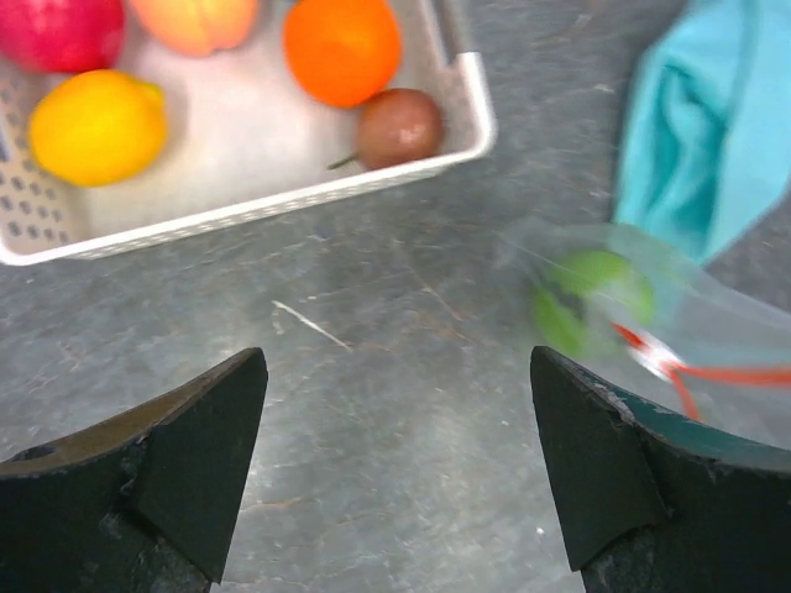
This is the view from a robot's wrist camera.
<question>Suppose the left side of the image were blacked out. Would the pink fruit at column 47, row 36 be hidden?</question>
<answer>yes</answer>
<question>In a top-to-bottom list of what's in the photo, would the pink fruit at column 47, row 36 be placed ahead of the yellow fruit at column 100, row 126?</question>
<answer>yes</answer>
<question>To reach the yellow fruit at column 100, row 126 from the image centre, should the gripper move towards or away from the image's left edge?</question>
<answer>towards</answer>
